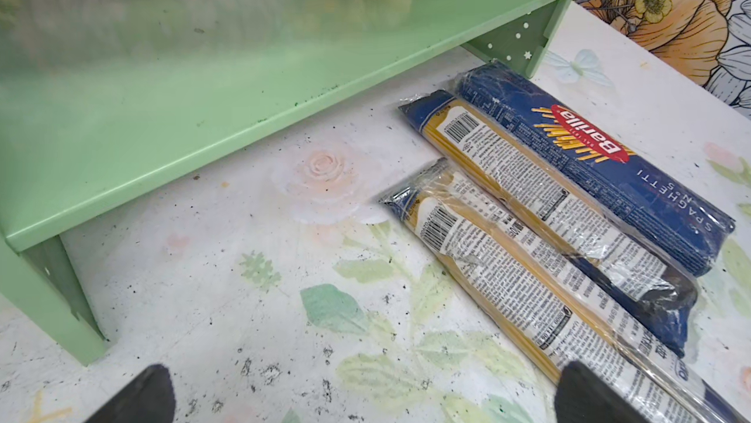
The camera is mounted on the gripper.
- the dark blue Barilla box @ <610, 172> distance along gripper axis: 25.7 cm
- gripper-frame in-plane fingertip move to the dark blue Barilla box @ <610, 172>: right 22.8 cm and down 8.1 cm
